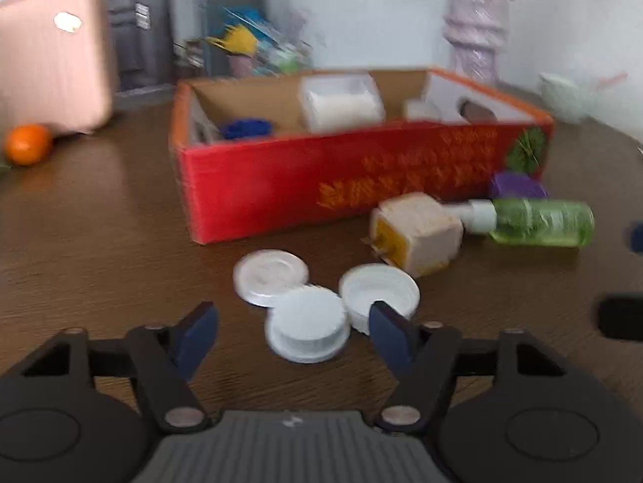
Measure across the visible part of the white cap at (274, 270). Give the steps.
Physical size ≈ 4.1 cm
Edge pixels: (238, 294), (296, 256)
Apparent size = √((296 − 238)² + (294 − 256)²) = 69 px
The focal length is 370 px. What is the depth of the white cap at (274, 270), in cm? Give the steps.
Distance = focal length × physical size / apparent size = 370 × 4.1 / 69 = 22.0 cm
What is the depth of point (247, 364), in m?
0.165
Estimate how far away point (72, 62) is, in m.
0.419
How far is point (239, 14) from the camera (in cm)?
232.9
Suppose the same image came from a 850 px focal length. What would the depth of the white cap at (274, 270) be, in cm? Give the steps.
Distance = focal length × physical size / apparent size = 850 × 4.1 / 69 = 50.5 cm
